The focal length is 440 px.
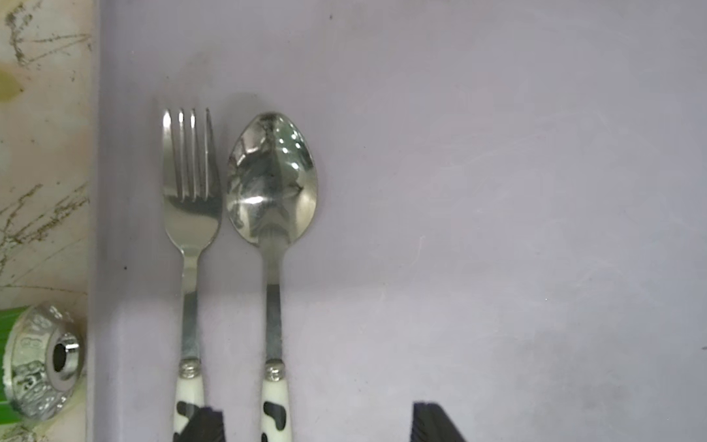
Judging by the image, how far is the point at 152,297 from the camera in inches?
7.09

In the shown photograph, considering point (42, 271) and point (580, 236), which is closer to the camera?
point (42, 271)

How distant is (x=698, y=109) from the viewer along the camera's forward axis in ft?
0.72

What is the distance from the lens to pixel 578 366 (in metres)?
0.21

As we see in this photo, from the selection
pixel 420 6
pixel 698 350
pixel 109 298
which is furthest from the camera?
pixel 698 350

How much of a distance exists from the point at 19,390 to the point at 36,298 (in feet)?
0.15

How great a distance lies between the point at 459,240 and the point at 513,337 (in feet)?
0.15

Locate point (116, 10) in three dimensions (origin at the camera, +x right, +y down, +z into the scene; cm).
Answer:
(-9.9, -8.2, 17.1)

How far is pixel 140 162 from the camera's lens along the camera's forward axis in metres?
0.18

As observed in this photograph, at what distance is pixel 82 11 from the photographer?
17.4 cm

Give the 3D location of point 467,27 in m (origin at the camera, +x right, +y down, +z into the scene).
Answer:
(0.051, -0.083, 0.199)

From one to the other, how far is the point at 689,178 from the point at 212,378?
9.22 inches

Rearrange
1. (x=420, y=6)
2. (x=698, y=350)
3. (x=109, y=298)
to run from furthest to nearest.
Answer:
1. (x=698, y=350)
2. (x=420, y=6)
3. (x=109, y=298)

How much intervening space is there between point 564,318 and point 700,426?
0.08m

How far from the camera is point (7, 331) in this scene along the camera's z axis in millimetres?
144

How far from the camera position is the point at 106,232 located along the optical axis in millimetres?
171

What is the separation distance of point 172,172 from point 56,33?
7.6 centimetres

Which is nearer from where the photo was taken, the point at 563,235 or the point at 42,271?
the point at 42,271

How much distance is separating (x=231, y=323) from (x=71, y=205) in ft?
0.27

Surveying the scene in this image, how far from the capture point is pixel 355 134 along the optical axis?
192mm

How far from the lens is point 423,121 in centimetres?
19.7

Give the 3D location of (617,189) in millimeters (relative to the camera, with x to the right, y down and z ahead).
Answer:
(121, -15, 214)
